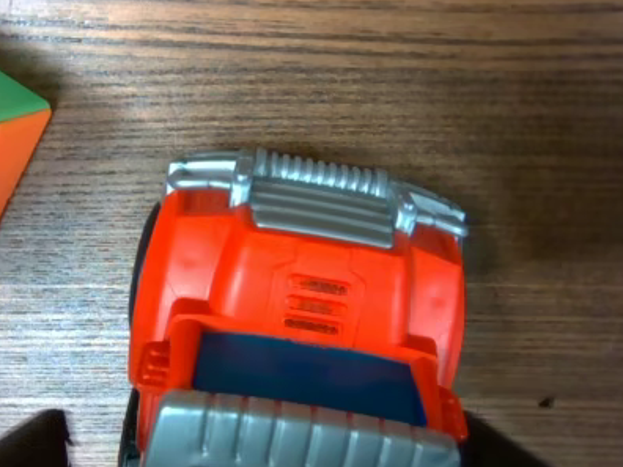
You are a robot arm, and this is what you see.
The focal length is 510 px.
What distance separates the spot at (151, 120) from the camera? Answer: 10.9 centimeters
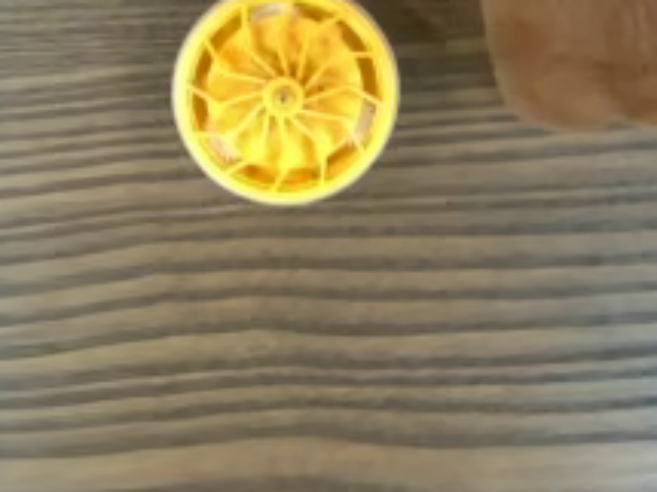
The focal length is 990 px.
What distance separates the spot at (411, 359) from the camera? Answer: 26.7 centimeters
